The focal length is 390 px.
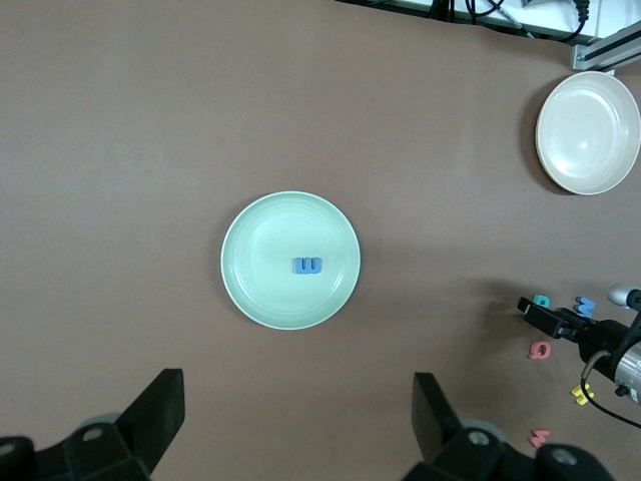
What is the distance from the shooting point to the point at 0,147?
0.497 metres

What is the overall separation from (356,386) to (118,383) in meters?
0.350

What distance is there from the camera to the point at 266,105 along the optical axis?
1.823 feet

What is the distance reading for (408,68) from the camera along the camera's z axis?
0.591 metres

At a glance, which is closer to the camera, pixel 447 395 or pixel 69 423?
pixel 69 423

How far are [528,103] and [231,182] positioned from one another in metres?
0.496

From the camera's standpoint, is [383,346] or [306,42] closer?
[306,42]

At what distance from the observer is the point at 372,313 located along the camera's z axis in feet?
2.001

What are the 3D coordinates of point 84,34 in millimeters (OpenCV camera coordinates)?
(-314, -276, 505)

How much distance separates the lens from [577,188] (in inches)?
25.35

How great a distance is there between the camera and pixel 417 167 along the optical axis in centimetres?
60.6

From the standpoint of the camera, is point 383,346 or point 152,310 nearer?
point 152,310

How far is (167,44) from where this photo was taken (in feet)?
1.722

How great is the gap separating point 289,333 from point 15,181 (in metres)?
0.421

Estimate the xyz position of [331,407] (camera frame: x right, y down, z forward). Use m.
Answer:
(0.012, 0.256, 0.609)

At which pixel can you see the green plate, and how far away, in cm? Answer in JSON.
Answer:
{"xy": [249, 229], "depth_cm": 55.3}

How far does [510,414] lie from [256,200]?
1.858 feet

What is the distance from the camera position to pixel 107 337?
53.9 centimetres
